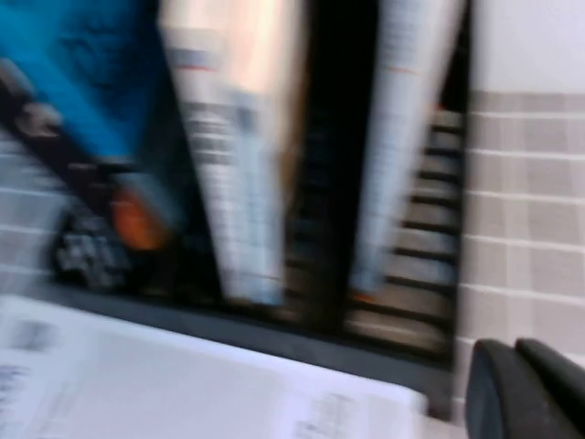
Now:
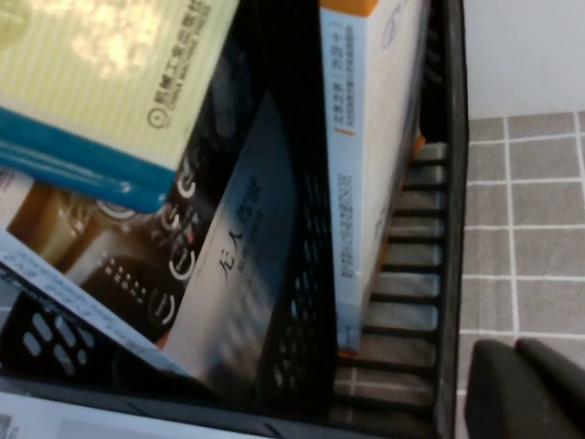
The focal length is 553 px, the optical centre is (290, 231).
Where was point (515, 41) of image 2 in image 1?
[538, 24]
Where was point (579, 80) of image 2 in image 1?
out of view
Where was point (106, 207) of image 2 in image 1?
hidden
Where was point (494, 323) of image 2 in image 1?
[492, 280]
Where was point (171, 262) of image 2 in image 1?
hidden
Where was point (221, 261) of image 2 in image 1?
hidden
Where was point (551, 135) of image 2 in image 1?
[559, 116]
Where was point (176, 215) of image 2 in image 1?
hidden
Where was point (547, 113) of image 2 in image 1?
[557, 96]
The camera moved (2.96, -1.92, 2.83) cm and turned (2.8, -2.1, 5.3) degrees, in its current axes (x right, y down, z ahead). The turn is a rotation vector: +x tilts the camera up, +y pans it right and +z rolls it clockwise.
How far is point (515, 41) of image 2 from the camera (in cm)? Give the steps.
Match in image 1: (538, 24)
Lens distortion: small
Corrected for the turn = (538, 24) rotated by (-2.8, 2.1, -5.3) degrees = (539, 28)
Parallax in x = 539 − 515 = 24 px
Pixels from centre = 539 − 290 = 249 px
Depth = (focal length × move right − pixels from centre × move ahead) / parallax = (553 × 2.96 − 249 × 2.83) / 24 = (1636.88 − 704.67) / 24 = 932.21 / 24 = 38.8 cm
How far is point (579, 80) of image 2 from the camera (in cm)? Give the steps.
Match in image 1: out of view, so can't triangulate
Depth by eye ≈ 40.8 cm
